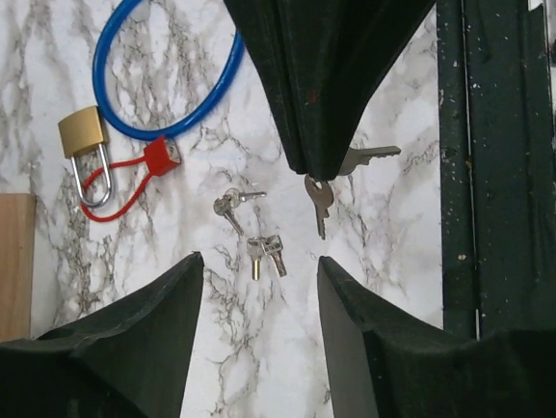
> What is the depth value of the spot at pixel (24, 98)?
Somewhere near 48.0 cm.
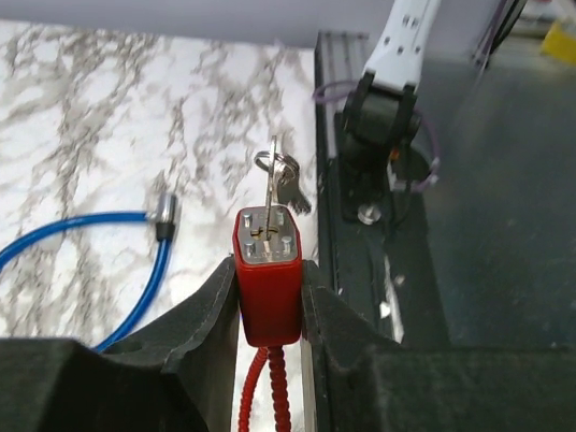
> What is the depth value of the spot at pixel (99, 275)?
Somewhere near 47.3 cm.
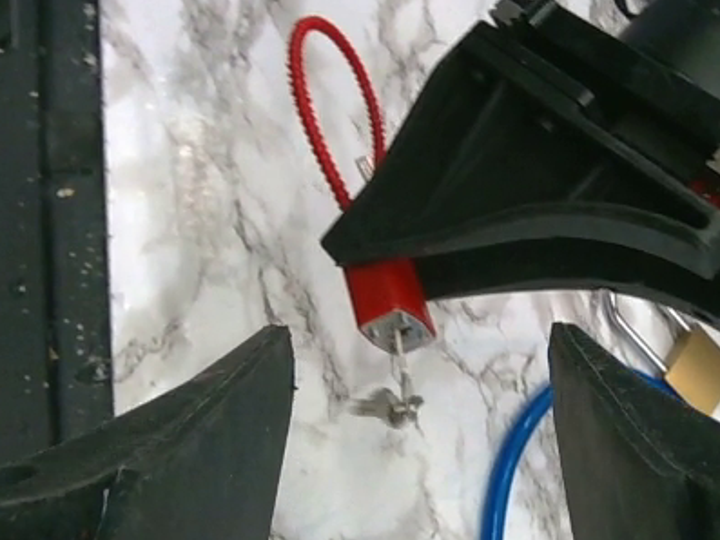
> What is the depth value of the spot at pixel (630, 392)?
Somewhere near 9.8 cm.
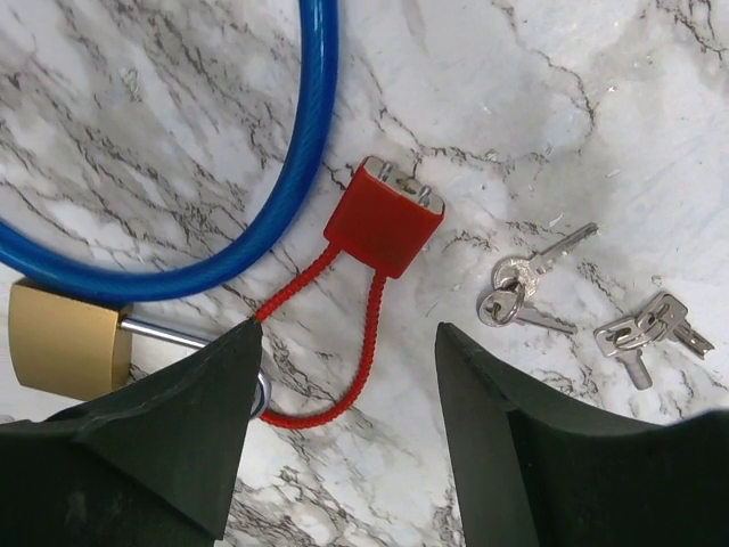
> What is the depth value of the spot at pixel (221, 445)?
Somewhere near 10.9 cm.
